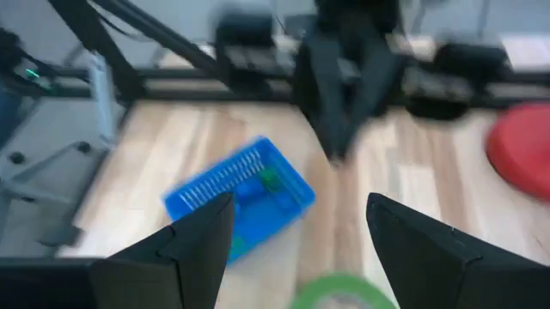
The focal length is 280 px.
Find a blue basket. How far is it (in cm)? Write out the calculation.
Pixel: (273, 196)
Edge pixels: (215, 166), (266, 239)
Apparent size = √((266 - 215)² + (239 - 166)²) = 89 px
True size ≈ 11.3 cm
Depth = focal length × true size / apparent size = 280 × 11.3 / 89 = 35.6 cm
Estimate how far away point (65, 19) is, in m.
0.382
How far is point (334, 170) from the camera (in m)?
0.399
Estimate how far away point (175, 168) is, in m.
0.428
